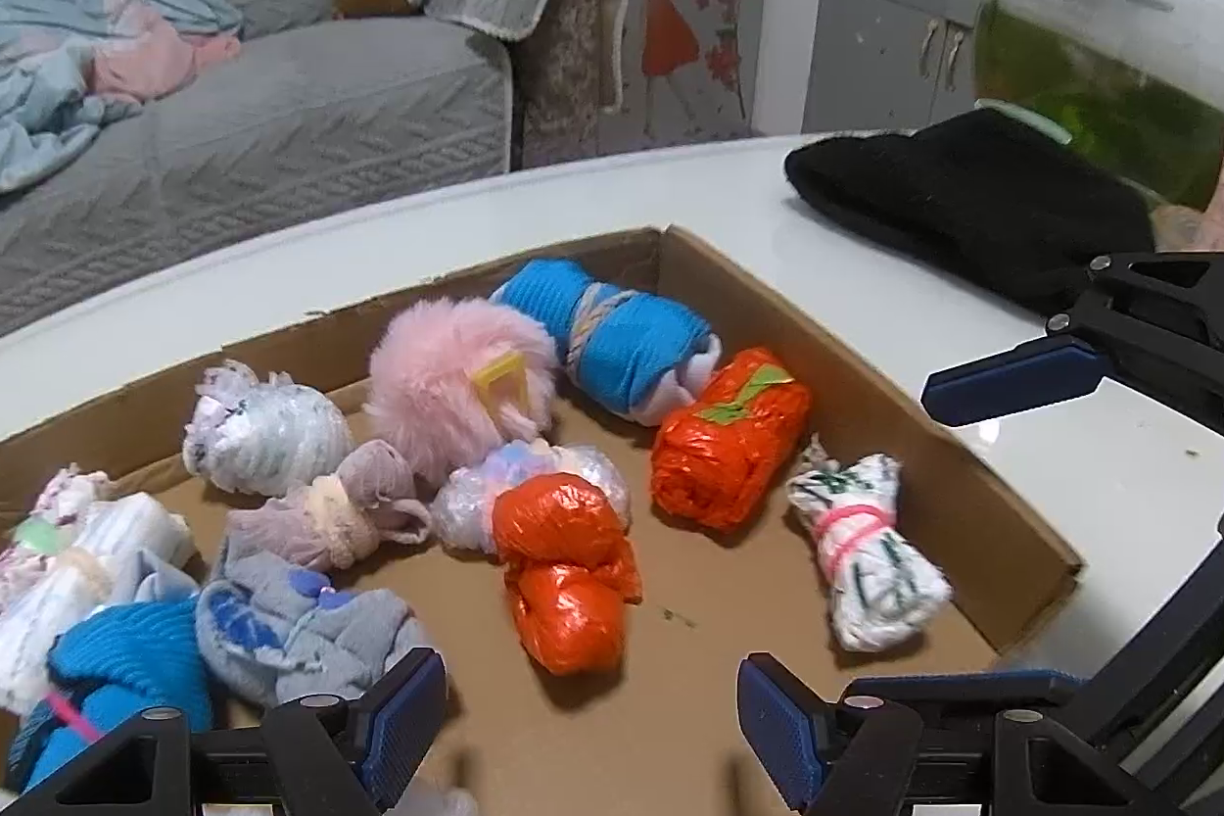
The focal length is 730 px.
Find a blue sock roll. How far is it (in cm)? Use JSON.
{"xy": [619, 341], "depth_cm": 25.5}
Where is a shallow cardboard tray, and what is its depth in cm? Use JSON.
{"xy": [958, 530], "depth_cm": 21.5}
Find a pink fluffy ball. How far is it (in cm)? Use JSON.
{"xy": [457, 395], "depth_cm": 22.1}
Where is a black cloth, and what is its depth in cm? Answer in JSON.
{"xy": [962, 204], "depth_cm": 36.5}
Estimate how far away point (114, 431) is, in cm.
23.4
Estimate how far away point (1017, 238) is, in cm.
35.4
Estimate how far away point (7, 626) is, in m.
0.163
